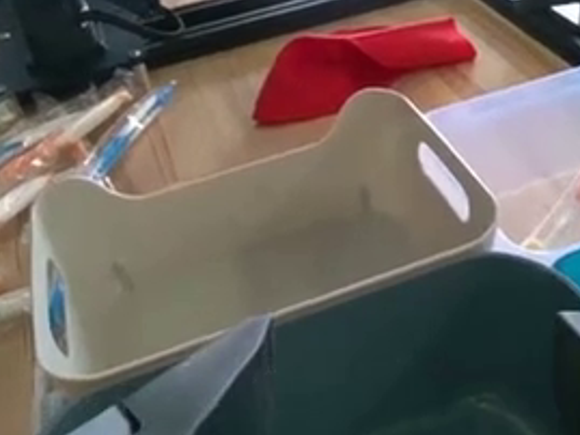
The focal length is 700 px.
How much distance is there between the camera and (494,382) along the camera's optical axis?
295 millimetres

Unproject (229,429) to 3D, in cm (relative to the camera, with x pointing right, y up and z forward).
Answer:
(-0.7, -2.4, 7.9)

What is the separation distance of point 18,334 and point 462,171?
0.251 metres

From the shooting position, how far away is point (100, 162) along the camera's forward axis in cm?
49.0

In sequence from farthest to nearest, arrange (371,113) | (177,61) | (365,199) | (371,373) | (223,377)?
(177,61), (365,199), (371,113), (371,373), (223,377)

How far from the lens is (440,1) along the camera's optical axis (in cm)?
62.5

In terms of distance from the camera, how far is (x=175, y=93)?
569 mm

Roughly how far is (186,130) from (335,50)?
0.124m

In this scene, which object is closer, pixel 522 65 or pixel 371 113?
pixel 371 113

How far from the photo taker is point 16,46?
0.614 m

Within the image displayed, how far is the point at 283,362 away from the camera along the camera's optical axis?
0.267 meters

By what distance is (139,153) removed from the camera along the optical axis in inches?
19.99

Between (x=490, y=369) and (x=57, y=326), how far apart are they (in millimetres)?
184

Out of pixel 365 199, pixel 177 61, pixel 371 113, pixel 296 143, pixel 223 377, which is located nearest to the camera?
pixel 223 377

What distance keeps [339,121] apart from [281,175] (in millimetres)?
44

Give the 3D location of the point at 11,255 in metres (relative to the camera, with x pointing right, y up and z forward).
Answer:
(-0.165, -0.022, 0.435)

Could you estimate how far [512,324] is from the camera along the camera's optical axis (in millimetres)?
276

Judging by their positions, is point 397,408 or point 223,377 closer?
point 223,377

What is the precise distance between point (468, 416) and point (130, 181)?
28.5 cm

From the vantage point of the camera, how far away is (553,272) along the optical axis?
0.254 m

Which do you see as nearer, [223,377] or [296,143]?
[223,377]

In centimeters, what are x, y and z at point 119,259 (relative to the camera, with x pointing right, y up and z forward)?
(-9.0, -2.2, 38.4)

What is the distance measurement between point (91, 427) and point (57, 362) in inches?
8.31
